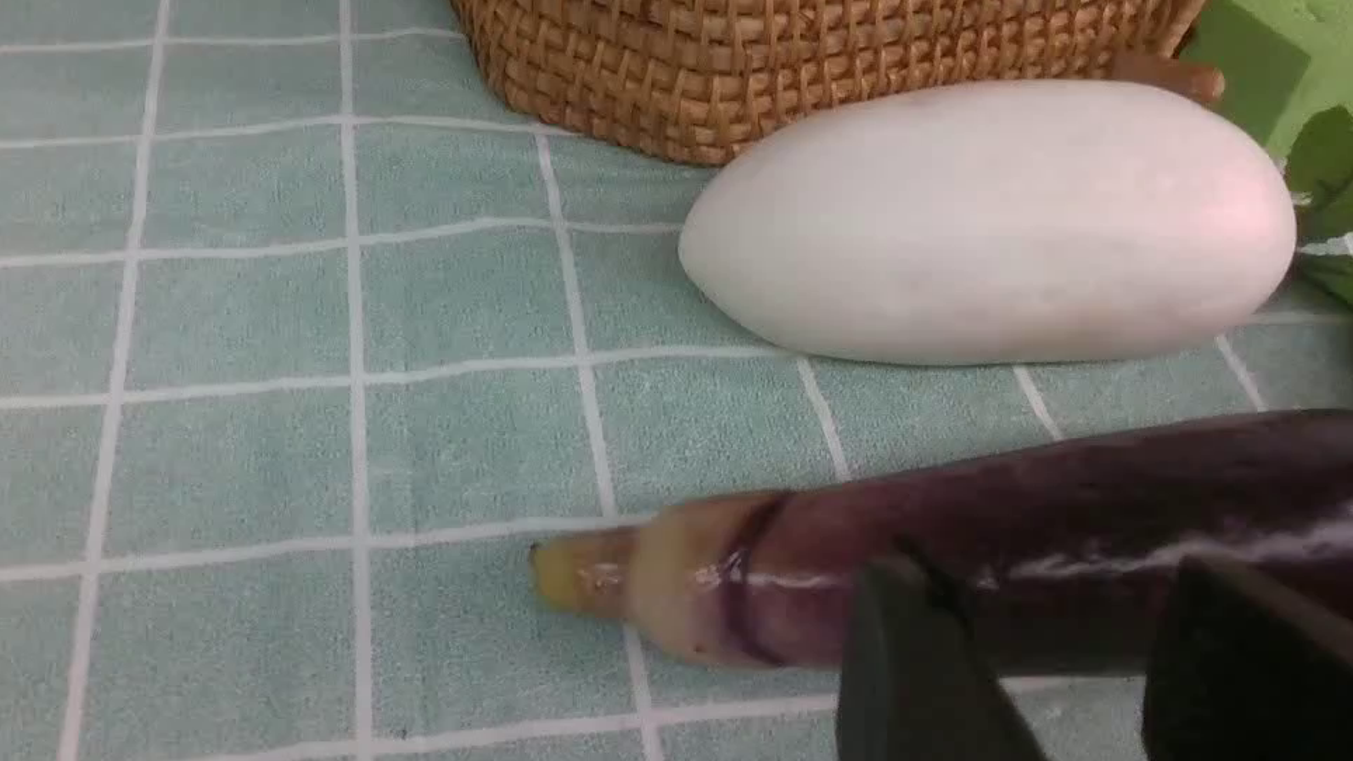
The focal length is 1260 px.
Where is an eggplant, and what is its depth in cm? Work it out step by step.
Position in the image: (1127, 499)
Edge pixels: (982, 457), (1010, 673)
Size in pixels = √((1010 − 982)² + (673 − 457)²) = 218 px
Real size ≈ 3.8 cm
Depth = focal length × real size ÷ size in pixels = 1260 × 3.8 ÷ 218 = 22.0 cm
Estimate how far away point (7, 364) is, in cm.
26.1
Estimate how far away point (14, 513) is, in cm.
23.8
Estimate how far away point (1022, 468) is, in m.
0.23
